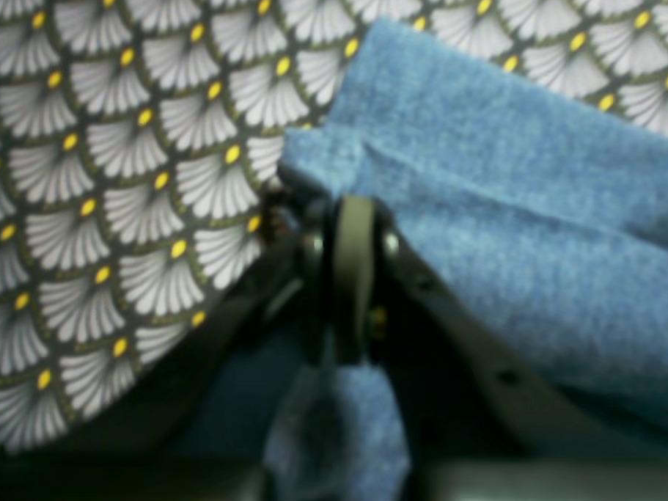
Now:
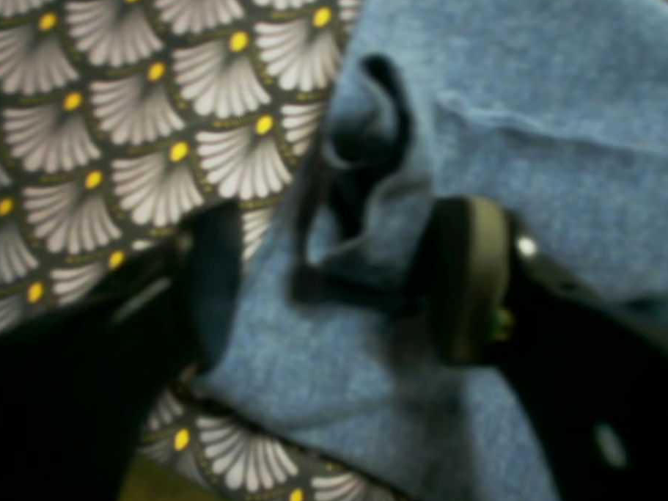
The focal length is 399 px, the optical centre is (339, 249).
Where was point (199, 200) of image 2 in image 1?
[197, 292]
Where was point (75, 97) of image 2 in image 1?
[90, 204]
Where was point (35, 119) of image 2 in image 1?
[54, 221]
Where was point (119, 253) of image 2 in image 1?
[122, 341]
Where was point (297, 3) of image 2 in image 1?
[282, 121]
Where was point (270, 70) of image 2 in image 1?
[259, 176]
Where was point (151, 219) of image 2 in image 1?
[153, 310]
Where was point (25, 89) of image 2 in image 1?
[46, 197]
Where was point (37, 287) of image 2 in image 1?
[46, 374]
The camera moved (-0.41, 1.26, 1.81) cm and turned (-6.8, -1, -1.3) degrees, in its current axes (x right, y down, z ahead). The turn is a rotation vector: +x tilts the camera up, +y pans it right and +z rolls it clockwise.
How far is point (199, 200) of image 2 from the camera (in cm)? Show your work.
Same point in image 1: (197, 292)
Lens distortion: small
Corrected for the turn = (197, 292) rotated by (6.8, 1, 1.3) degrees = (205, 241)
Parallax in y = 241 - 200 = 41 px
Pixels from centre = 241 - 249 = -8 px
Depth = (focal length * move down - pixels from centre * move ahead) / parallax = (399 * 1.26 - (-8) * 1.81) / 41 = (502.74 - (-14.48)) / 41 = 517.22 / 41 = 12.6 cm
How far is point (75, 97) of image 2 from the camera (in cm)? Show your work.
Same point in image 1: (90, 204)
Lens distortion: small
Corrected for the turn = (90, 204) rotated by (6.8, 1, 1.3) degrees = (96, 150)
Parallax in y = 150 - 97 = 53 px
Pixels from centre = 150 - 249 = -99 px
Depth = (focal length * move down - pixels from centre * move ahead) / parallax = (399 * 1.26 - (-99) * 1.81) / 53 = (502.74 - (-179.19)) / 53 = 681.93 / 53 = 12.9 cm
